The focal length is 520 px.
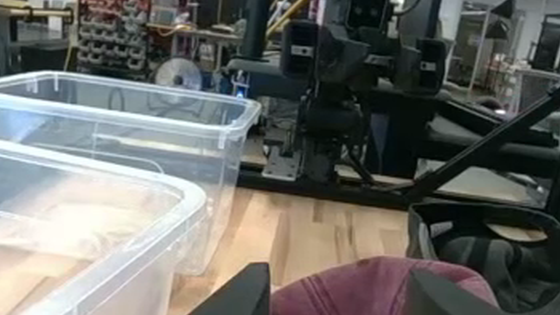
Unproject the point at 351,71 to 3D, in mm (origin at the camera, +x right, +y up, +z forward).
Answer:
(78, 93, 569)

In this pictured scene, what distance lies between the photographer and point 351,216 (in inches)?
24.09

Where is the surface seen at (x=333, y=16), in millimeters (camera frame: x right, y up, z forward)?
(58, 150, 568)

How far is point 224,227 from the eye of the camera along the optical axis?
54.1cm

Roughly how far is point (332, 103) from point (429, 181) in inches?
6.90

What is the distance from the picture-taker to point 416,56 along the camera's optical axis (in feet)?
1.89

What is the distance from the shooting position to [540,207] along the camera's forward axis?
69.3 cm

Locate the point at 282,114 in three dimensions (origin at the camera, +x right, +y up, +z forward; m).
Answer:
(0.004, 0.060, 0.742)

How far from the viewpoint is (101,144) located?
1.629ft

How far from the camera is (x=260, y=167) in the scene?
2.345ft

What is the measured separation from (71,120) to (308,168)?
0.30 metres

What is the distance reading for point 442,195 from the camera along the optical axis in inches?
27.33

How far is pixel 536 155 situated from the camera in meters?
0.78

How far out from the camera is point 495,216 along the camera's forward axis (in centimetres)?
48.0

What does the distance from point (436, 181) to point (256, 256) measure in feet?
1.01

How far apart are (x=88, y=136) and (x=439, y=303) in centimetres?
46.2

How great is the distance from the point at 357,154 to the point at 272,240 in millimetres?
208

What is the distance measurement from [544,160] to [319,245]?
0.45 metres
